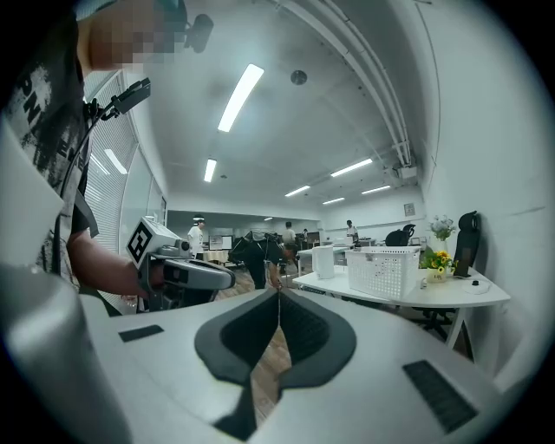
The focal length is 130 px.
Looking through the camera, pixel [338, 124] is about 2569 mm away.
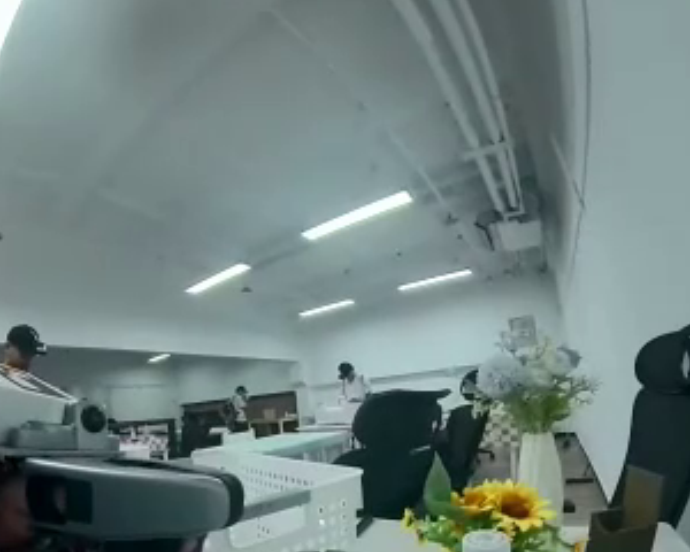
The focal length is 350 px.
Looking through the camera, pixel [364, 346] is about 6307 mm away.
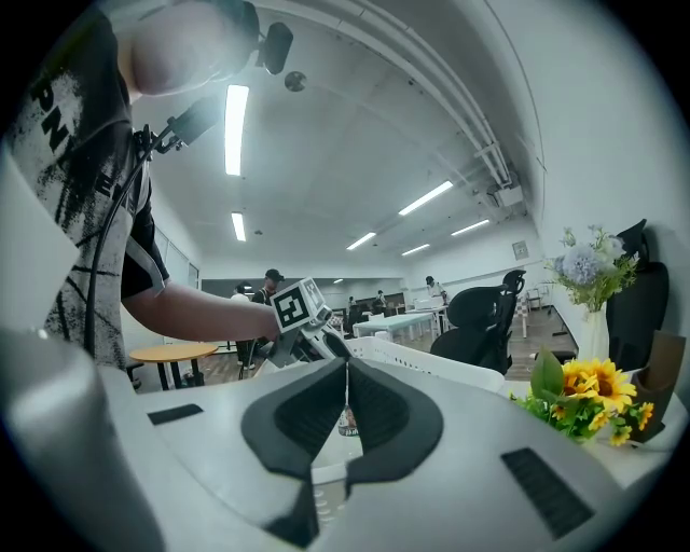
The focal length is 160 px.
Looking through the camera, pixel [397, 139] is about 2246 mm away.
